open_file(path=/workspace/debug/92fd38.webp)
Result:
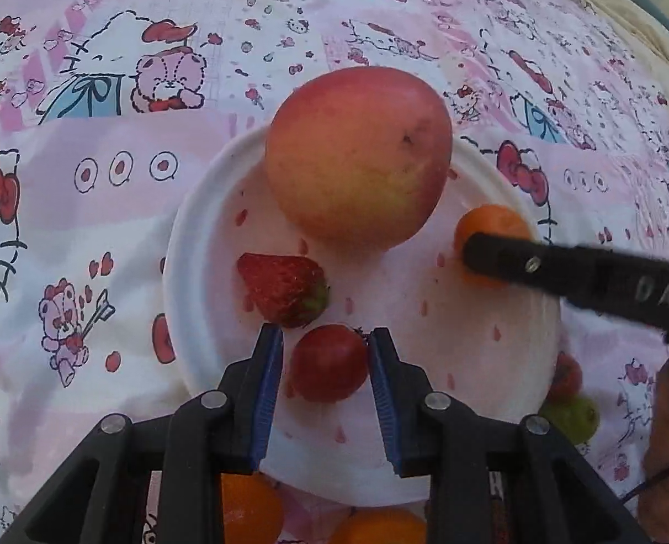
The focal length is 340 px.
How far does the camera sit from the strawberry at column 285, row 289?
Approx. 13 cm
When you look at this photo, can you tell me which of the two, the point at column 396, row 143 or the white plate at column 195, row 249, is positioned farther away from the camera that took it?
The white plate at column 195, row 249
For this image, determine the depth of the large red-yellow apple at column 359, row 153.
Approx. 11 cm
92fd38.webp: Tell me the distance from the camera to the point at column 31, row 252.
Approx. 12 cm
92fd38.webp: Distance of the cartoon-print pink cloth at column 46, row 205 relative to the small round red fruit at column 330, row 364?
Approx. 16 cm
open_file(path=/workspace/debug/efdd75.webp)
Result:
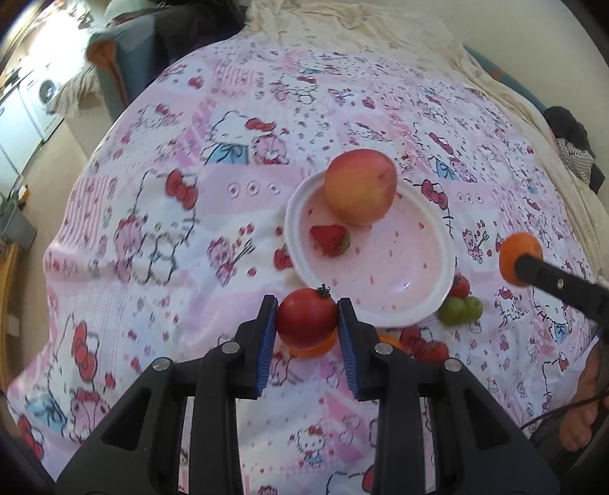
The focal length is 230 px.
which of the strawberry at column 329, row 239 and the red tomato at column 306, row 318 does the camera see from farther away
The strawberry
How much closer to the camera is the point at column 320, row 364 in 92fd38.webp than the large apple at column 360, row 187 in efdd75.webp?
8 cm
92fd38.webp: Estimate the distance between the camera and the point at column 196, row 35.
Approx. 17 cm
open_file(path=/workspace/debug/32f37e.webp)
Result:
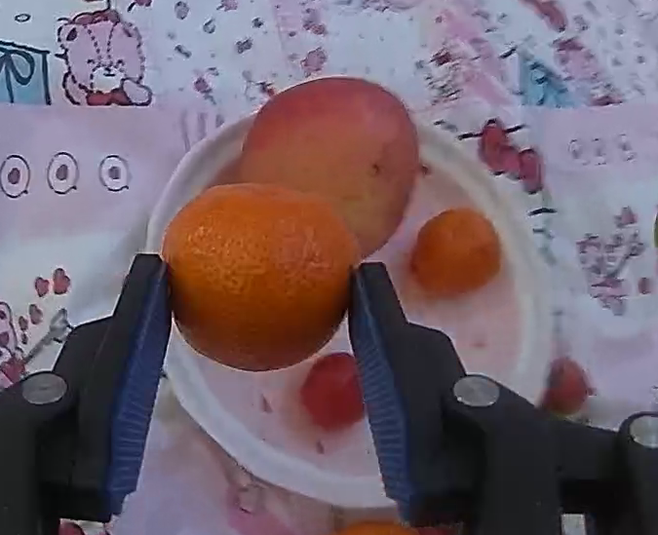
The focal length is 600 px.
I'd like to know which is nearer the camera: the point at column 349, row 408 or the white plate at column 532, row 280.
The point at column 349, row 408
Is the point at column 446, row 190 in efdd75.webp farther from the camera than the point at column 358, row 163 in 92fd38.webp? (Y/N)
Y
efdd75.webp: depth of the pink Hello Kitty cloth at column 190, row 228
Approx. 22 cm
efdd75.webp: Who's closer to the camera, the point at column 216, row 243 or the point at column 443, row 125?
The point at column 216, row 243
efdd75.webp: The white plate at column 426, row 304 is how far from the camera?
Approx. 21 cm
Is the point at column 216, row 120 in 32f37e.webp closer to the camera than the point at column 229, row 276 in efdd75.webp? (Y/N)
N
